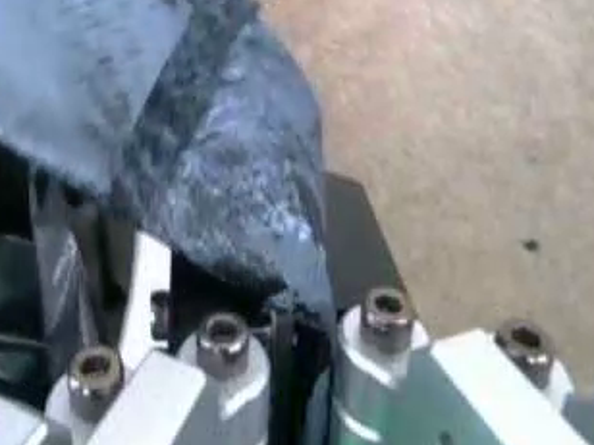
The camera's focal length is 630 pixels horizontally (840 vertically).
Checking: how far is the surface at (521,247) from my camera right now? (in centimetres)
around 40.4 cm

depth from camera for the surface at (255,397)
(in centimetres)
around 8.8 cm

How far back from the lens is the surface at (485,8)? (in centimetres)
around 44.8 cm

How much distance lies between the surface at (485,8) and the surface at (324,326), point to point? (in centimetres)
around 38.9 cm

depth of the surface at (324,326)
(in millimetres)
around 100 mm

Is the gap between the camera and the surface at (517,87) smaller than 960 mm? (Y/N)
Y

